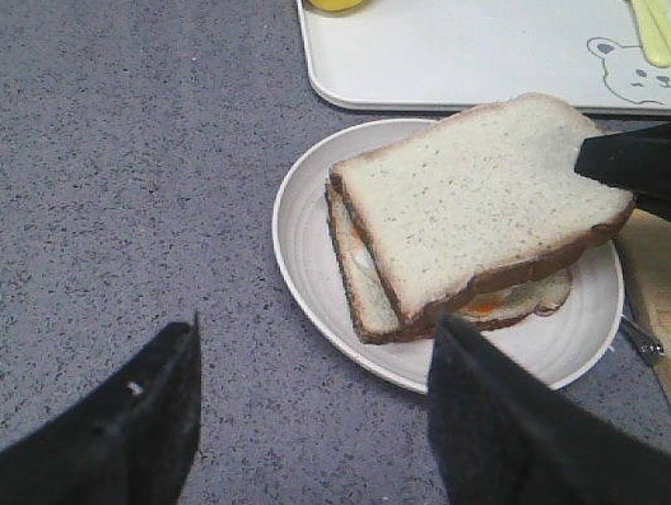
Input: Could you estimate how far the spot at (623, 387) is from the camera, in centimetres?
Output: 34.5 cm
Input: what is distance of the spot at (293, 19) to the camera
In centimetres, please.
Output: 51.1 cm
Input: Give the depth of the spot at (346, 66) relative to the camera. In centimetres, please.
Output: 48.1 cm
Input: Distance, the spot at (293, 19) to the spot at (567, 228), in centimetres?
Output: 30.8 cm
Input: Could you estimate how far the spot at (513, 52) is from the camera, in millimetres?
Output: 524 mm
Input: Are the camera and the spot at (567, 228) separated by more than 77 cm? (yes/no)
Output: no
